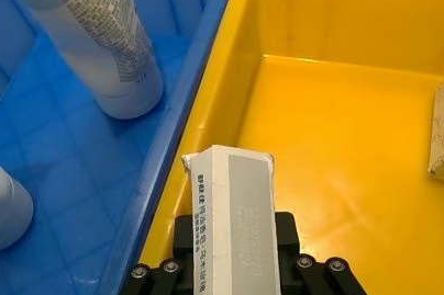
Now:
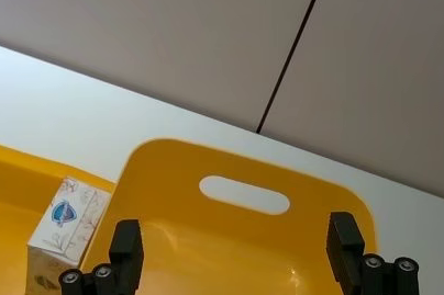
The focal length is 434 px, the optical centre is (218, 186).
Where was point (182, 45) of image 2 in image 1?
out of view
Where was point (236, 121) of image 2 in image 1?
out of view
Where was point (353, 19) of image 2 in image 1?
out of view
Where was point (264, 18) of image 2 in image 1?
out of view
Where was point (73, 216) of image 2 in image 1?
out of view
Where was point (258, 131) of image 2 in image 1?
out of view
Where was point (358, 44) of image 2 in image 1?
out of view
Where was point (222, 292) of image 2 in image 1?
out of view
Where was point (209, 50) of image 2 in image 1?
out of view
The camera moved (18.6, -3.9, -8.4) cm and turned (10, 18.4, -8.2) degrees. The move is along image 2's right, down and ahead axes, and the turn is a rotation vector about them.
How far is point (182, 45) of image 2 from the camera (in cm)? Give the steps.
In image 1: out of view, so can't triangulate
Depth by eye ≈ 45.8 cm
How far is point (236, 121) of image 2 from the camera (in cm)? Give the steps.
In image 1: out of view, so can't triangulate
Depth by eye ≈ 51.8 cm
